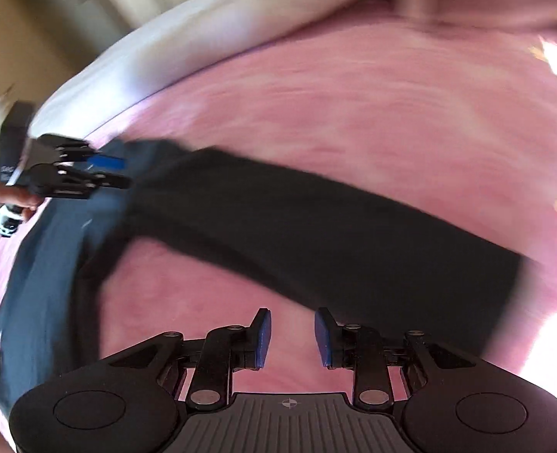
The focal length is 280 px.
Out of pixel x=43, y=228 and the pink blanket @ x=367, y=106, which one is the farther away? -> pixel x=43, y=228
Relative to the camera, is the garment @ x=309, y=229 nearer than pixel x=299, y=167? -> yes
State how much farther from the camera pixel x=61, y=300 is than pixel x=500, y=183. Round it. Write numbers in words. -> twelve centimetres
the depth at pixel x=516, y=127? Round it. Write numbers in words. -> twenty-one centimetres
